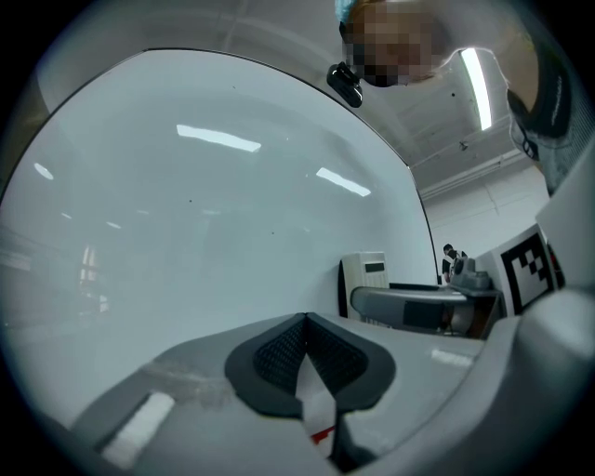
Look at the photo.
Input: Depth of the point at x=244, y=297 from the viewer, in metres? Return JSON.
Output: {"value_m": 0.112}
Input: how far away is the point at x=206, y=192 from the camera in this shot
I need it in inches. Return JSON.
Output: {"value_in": 4.5}
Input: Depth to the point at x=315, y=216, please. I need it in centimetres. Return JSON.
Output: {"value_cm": 17.2}
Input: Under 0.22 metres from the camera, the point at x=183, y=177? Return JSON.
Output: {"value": true}
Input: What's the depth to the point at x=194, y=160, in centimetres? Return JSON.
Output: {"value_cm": 11.0}
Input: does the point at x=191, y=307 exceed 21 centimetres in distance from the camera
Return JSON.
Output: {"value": false}
